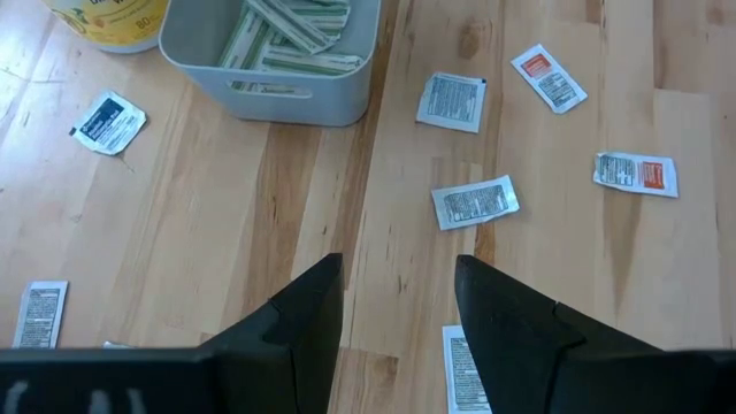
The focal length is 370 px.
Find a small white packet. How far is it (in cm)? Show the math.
Position in the image: (537, 67)
Endpoints: (524, 51), (573, 106)
Size in pixels = √((573 - 524)² + (106 - 51)²) = 74 px
Physical size ≈ 6.2 cm
Depth = focal length · physical size / size in pixels = 370 · 6.2 / 74 = 31.0 cm
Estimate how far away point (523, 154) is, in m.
0.294
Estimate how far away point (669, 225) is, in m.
0.277
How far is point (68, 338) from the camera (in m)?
0.271
